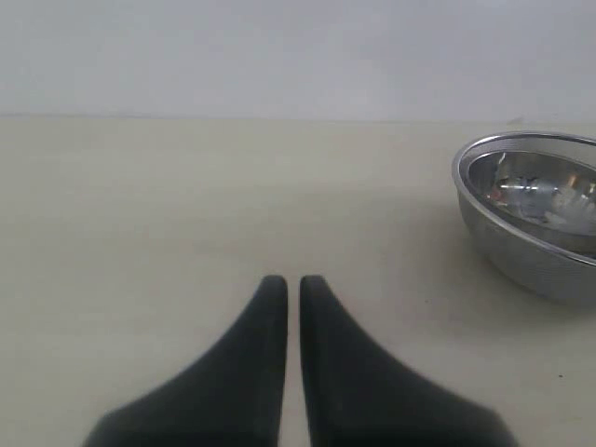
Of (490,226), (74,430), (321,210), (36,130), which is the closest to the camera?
(74,430)

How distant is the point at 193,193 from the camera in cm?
47.8

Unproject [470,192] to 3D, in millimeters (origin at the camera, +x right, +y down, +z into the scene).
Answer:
(139, -8, 367)

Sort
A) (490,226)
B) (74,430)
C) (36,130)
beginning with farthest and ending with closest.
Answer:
(36,130) → (490,226) → (74,430)

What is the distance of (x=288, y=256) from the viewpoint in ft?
1.290

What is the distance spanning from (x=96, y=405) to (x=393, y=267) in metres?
0.238

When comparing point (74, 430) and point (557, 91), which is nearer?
point (74, 430)

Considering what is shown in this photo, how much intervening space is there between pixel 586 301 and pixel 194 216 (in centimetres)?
32.8

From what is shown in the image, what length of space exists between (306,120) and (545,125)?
35.5cm

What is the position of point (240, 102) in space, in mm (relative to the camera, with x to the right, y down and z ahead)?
(-79, -141, 650)

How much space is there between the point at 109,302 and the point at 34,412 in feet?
0.295

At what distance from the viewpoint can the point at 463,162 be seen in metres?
0.401

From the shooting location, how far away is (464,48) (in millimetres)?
625

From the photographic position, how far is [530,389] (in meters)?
0.287

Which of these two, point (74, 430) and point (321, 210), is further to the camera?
point (321, 210)

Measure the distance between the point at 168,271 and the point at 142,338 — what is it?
70mm

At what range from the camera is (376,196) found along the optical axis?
1.606 feet

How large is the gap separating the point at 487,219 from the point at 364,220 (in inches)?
5.15

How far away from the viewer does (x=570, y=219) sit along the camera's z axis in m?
0.410

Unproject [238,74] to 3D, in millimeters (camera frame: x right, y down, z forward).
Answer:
(-79, -174, 627)

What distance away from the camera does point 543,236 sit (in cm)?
32.6

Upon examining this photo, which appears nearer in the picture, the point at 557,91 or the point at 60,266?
the point at 60,266

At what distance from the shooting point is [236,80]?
2.069ft
